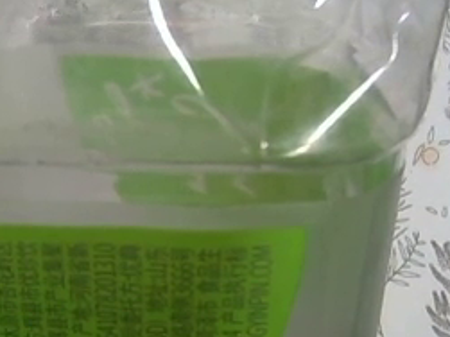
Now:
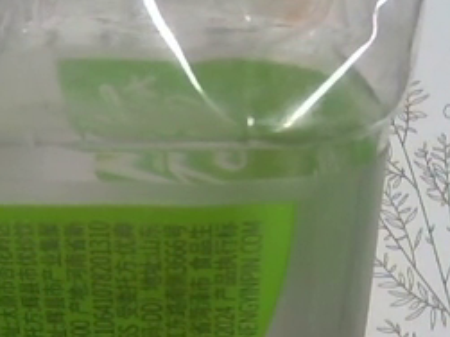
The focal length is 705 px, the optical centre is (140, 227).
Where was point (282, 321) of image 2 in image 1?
moved
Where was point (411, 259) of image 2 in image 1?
hidden
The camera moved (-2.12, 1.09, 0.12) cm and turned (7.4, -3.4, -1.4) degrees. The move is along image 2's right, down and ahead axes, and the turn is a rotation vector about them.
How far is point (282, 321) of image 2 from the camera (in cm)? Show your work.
Same point in image 1: it moved, so can't triangulate
Depth: about 6.5 cm
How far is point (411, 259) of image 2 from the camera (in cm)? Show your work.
Same point in image 1: hidden, so can't triangulate
Depth: about 32.1 cm
